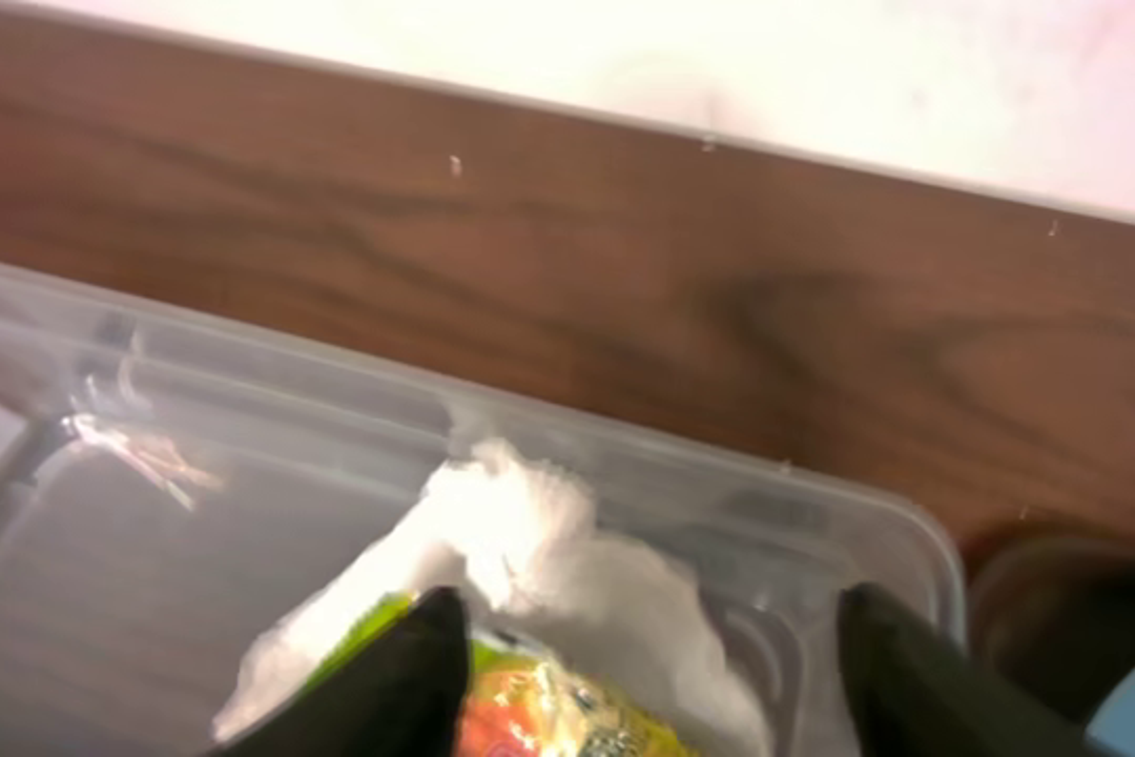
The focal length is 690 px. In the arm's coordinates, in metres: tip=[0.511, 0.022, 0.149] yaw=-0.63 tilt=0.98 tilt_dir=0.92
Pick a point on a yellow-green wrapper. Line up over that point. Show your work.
Yellow-green wrapper: at (522, 713)
Spot straight below the gripper: (628, 697)
Error right in the image ≈ -0.029 m
Error up in the image ≈ -0.005 m
Image right, in the arm's axes = (cos(yaw), sin(yaw)) = (cos(-0.63), sin(-0.63)) = (0.808, -0.589)
Image up, in the arm's axes = (-sin(yaw), cos(yaw)) = (0.589, 0.808)
Move = error right × image right + error up × image up = -0.029 × (0.808, -0.589) + (-0.005) × (0.589, 0.808) = (-0.026, 0.013) m
Goal = tip + move = (0.511, 0.022) + (-0.026, 0.013) = (0.485, 0.035) m
Length of the move = √((-0.026)² + 0.013²) = 0.029 m
Lined up before moving (within 0.02 m)? 0.029 ≥ 0.02, so no
